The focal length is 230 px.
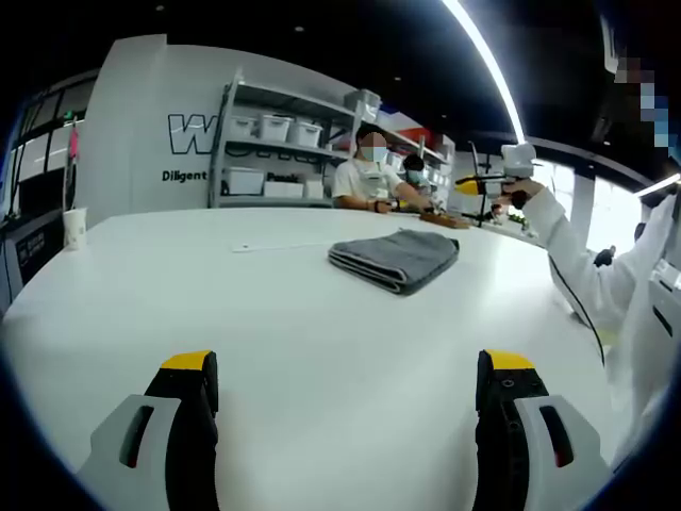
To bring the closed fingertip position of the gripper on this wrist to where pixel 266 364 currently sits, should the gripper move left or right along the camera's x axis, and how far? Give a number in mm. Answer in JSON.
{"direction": "left", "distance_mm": 56}

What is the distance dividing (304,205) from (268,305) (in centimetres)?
286.5

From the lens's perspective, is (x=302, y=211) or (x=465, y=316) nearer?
(x=465, y=316)

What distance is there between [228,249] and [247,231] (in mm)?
158

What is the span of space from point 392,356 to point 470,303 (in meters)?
0.18

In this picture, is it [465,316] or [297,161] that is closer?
[465,316]

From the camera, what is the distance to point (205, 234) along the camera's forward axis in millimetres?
450

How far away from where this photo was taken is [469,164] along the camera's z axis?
497.6 centimetres

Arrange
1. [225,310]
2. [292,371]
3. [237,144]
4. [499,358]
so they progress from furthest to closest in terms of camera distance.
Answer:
[237,144], [225,310], [292,371], [499,358]

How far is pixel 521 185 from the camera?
0.34 meters

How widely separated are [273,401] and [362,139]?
70.31 inches

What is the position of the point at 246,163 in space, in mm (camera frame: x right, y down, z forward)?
(-1191, -1115, 2366)

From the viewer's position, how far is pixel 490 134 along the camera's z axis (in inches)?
153.14

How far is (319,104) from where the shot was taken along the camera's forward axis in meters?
2.12

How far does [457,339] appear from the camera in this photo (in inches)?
7.99

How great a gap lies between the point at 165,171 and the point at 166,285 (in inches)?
97.62

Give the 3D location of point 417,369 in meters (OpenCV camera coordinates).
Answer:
(0.059, 0.093, 0.160)

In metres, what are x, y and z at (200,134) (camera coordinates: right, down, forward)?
(-1.617, -1.356, 1.862)

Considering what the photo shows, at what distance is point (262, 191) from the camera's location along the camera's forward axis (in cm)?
227.3

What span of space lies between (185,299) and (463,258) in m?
0.62

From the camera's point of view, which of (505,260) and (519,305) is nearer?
(519,305)

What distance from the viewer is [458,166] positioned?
17.097 ft

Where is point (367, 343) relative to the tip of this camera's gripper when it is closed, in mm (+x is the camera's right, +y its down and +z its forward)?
(23, 27, 66)

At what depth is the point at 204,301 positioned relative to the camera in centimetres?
20.7

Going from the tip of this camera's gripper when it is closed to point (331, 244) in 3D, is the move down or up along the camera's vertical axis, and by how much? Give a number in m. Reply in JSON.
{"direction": "up", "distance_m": 0.077}

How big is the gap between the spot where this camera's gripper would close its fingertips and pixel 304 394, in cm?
4.7

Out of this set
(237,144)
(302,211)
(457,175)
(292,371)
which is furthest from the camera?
(457,175)
